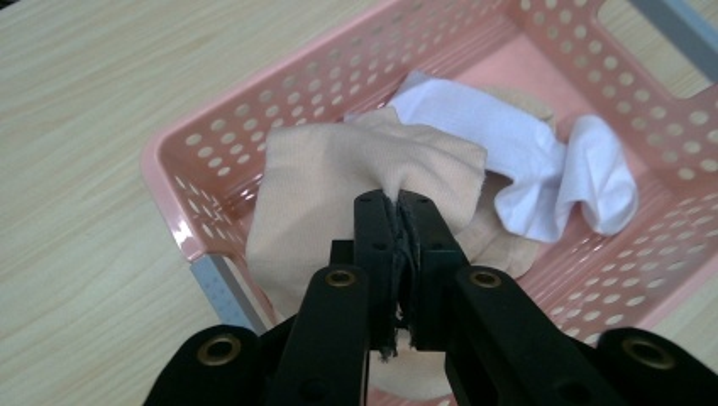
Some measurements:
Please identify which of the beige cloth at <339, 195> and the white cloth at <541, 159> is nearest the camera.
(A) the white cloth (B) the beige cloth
B
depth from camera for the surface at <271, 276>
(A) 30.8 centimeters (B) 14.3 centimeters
B
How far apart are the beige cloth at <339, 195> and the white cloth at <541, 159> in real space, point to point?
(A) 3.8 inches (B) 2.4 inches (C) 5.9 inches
C
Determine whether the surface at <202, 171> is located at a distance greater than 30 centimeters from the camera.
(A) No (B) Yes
A
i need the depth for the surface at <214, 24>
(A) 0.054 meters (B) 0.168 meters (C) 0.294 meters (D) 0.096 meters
C
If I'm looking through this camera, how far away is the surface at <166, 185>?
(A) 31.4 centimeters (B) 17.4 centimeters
B
